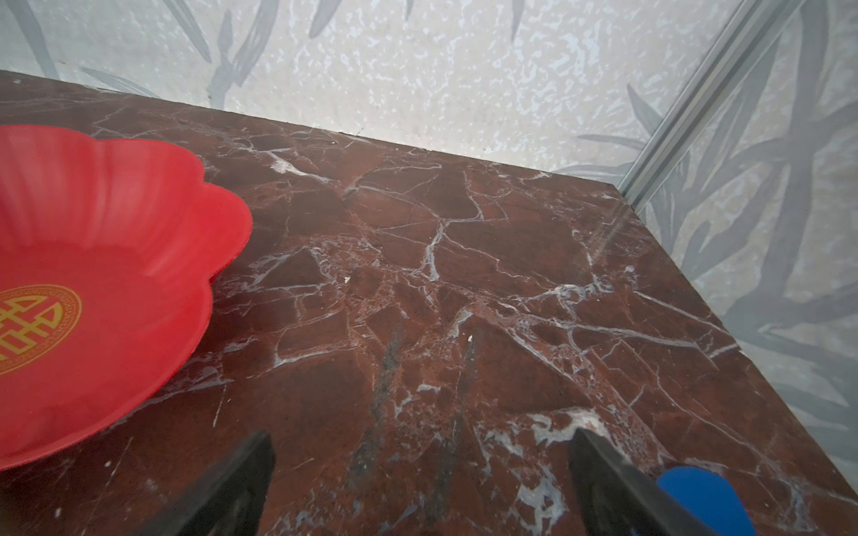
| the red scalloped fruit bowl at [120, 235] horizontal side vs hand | Left |
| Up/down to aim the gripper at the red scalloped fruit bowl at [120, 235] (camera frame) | Up |
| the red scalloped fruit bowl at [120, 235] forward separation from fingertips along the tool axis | 14.2 cm |
